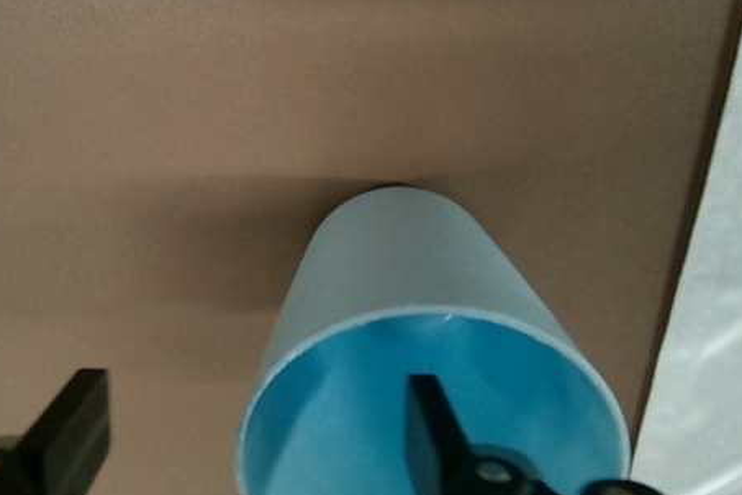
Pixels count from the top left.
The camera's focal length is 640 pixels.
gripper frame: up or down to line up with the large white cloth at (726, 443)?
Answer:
down
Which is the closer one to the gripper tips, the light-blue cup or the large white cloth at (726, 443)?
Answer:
the light-blue cup
